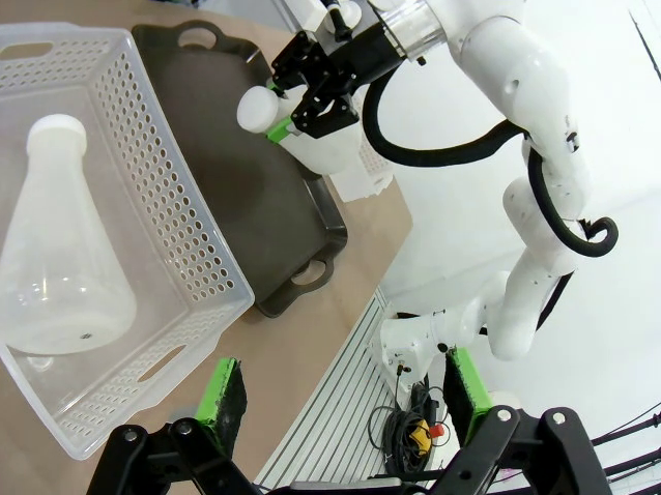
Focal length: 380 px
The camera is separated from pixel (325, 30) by 0.329 m.
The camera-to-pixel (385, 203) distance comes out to 0.937 m.
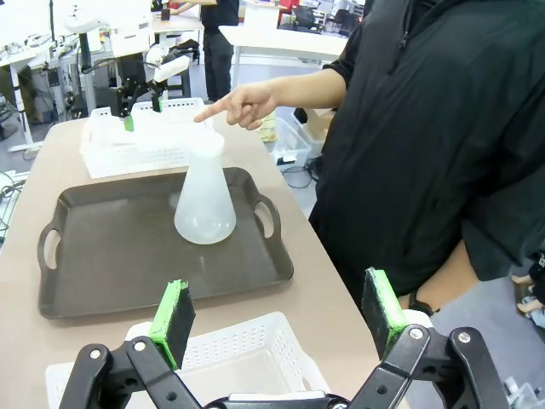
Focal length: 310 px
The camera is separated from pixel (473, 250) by 0.349 m.
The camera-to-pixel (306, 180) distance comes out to 2.121 m.
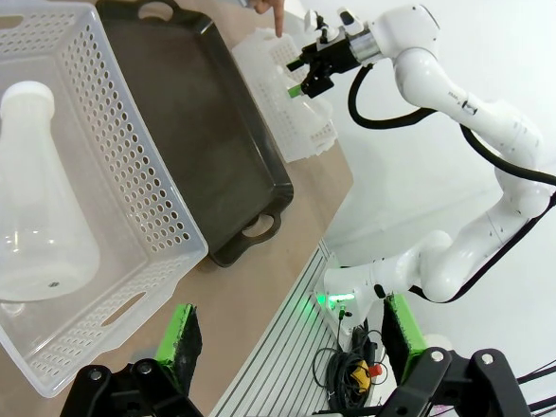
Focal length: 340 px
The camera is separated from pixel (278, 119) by 0.691 m.
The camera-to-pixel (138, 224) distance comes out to 0.337 m.
